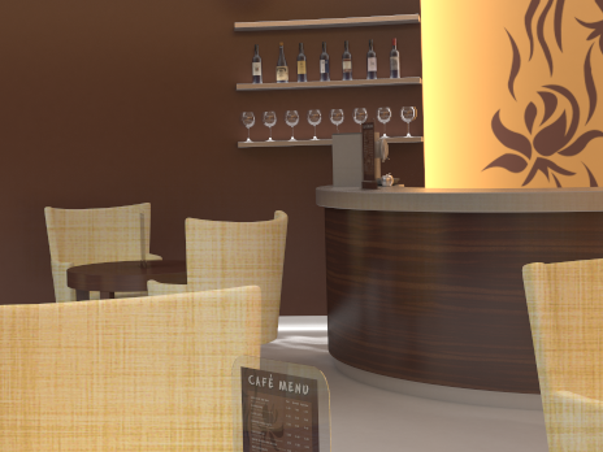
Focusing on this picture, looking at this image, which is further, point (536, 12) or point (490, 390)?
point (536, 12)

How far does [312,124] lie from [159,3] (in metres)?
1.45

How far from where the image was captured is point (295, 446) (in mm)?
1787

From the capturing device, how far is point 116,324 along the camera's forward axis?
281cm

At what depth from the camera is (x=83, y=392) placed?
2764 millimetres

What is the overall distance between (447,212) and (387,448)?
4.61ft

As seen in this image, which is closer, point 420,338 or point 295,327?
point 420,338

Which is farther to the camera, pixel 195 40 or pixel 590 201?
pixel 195 40

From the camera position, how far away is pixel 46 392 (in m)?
2.69

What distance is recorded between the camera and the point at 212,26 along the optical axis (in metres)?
8.53

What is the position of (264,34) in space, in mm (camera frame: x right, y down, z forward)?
(-275, -1428, 8572)

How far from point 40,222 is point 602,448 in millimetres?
5927

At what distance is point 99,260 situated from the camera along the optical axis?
25.3ft

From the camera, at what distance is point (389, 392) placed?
6439mm

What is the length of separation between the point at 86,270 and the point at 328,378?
1547 millimetres

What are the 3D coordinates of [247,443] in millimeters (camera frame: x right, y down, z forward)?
(-87, 347, 1860)

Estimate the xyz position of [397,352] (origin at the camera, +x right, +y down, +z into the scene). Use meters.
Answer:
(0.51, 0.68, 6.37)

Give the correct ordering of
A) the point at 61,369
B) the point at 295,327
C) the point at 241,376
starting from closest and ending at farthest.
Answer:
the point at 241,376 < the point at 61,369 < the point at 295,327

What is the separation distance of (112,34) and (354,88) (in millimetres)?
1833

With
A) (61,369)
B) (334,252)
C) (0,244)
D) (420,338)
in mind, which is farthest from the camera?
(0,244)

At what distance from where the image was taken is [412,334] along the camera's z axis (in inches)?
247

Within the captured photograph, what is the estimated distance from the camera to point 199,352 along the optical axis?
2.81m

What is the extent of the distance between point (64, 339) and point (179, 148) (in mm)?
5882
